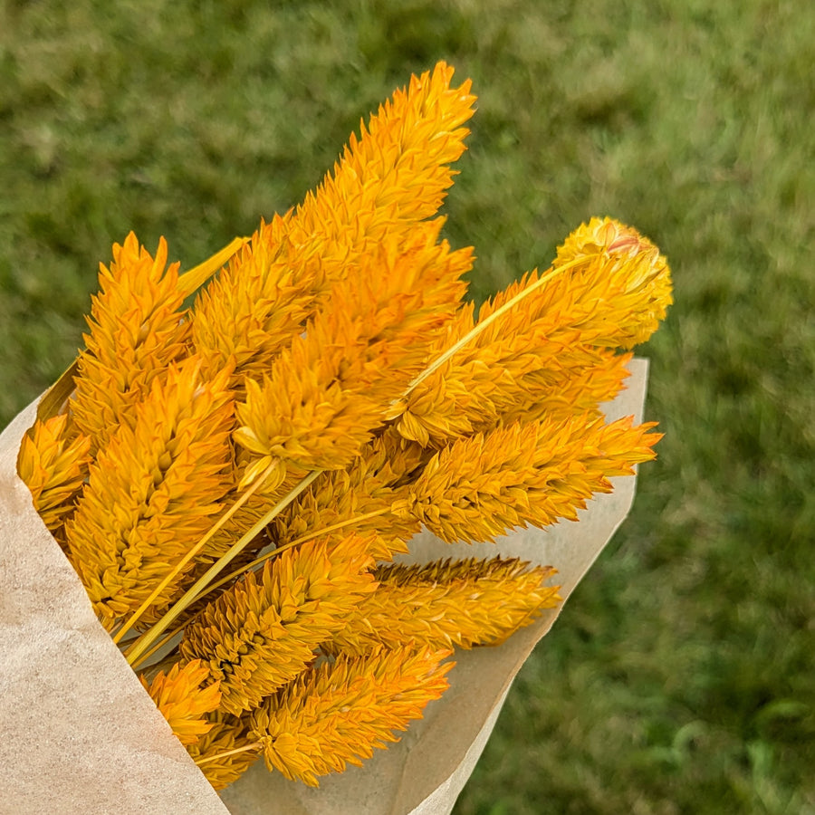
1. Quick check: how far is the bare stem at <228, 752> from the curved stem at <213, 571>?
3.7cm
